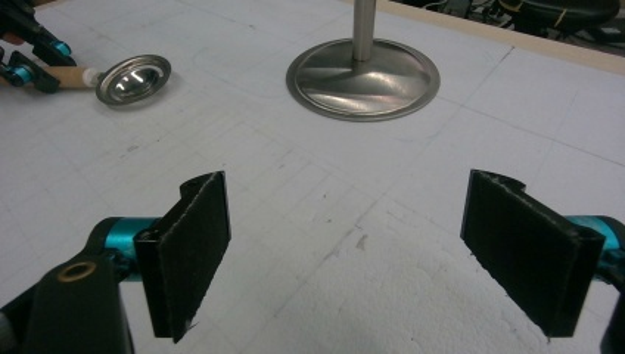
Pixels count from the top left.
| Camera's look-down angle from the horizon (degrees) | 48 |
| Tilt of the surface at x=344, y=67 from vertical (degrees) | 84 |
